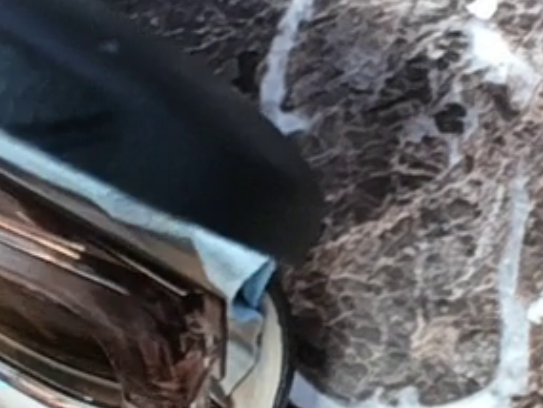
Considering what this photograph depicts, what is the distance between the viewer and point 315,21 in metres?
0.12

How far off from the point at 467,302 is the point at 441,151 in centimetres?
2.6

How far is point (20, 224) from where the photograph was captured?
8.6 cm

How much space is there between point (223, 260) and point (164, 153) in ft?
0.08

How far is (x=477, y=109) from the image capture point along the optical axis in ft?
0.36

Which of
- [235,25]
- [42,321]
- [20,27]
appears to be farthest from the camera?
[235,25]

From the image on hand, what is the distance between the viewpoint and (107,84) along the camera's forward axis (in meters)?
0.06

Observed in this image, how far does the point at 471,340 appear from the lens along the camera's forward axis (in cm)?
10.5

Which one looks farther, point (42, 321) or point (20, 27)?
point (42, 321)

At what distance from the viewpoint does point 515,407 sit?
10.1 centimetres

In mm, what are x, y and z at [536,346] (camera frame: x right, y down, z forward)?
(44, 24, 102)

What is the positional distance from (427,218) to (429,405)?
3.2 centimetres

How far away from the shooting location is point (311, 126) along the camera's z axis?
119 mm

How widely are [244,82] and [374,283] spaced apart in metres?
0.04

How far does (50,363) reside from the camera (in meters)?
0.10

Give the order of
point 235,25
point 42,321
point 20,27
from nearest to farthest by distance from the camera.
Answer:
point 20,27 < point 42,321 < point 235,25

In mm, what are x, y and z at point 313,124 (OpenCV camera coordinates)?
(8, -14, 119)

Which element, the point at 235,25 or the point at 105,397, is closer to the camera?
the point at 105,397

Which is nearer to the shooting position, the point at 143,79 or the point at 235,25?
the point at 143,79

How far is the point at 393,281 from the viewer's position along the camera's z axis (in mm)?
110

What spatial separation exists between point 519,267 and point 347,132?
39 mm

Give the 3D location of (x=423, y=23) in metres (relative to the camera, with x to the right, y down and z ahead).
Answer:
(0.028, -0.033, 0.116)

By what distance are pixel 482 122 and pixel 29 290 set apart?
0.260 feet
